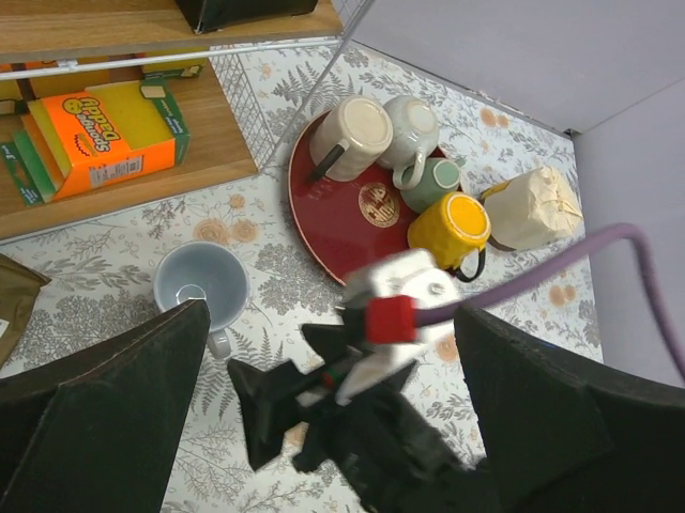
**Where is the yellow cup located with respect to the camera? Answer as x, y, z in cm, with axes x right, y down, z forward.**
[15.4, -4.0, 54.4]

